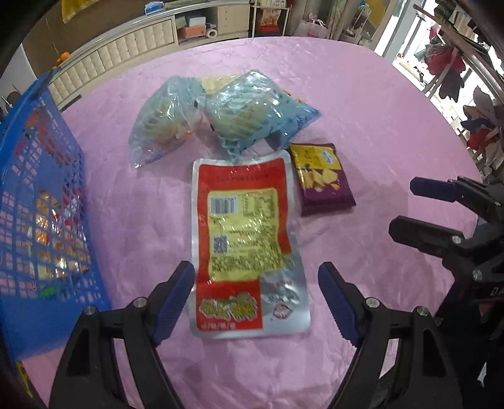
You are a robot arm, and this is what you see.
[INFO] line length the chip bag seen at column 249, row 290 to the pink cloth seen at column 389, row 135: 26.8 cm
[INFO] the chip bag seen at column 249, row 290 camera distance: 11.7 cm
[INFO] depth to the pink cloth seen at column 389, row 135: 20.9 cm
